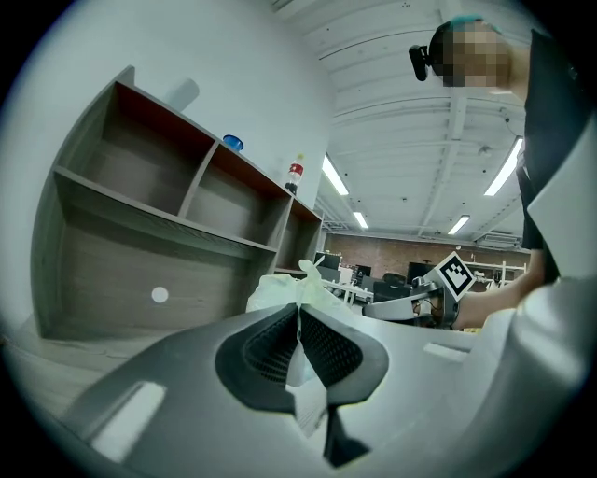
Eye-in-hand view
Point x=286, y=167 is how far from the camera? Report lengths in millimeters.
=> Approximately 666 mm.
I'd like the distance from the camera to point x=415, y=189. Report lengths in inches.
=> Approximately 91.6 in.
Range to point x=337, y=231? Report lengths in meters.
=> Approximately 5.089 m.
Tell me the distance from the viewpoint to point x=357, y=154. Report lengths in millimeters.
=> Approximately 2085 mm.
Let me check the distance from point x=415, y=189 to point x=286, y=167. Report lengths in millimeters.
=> Approximately 3055 mm.
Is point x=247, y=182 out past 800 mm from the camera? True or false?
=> False.
